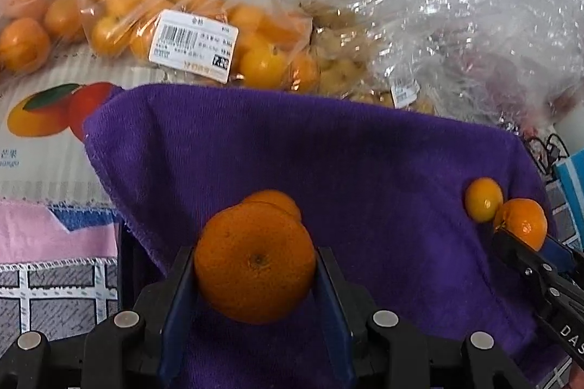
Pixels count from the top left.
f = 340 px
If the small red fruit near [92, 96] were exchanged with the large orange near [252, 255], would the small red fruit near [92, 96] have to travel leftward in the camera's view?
no

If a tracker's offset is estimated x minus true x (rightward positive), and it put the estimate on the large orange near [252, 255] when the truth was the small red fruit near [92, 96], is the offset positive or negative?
positive

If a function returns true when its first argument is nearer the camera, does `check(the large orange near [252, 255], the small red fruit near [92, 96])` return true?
yes

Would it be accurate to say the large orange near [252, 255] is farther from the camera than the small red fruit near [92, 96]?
no

